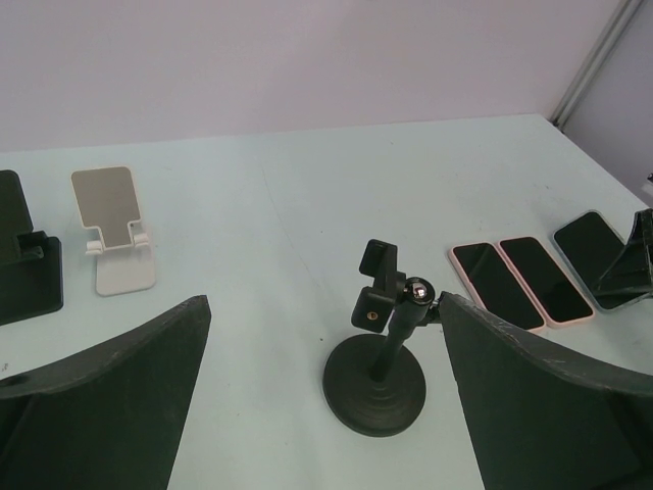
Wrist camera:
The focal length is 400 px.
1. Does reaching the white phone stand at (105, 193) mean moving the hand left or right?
left
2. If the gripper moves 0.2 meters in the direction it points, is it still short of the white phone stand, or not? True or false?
True
